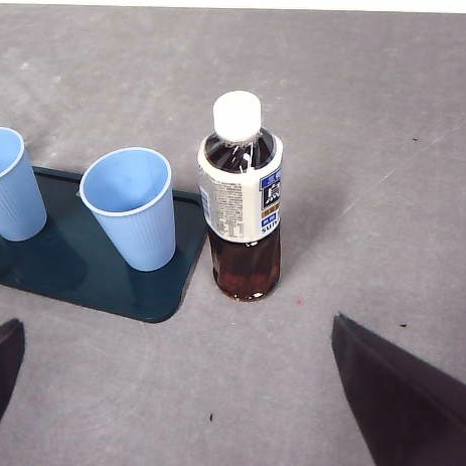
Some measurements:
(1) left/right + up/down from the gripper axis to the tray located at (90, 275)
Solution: 9.1 centimetres to the left, then 14.8 centimetres down.
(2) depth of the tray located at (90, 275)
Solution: About 46.9 centimetres.
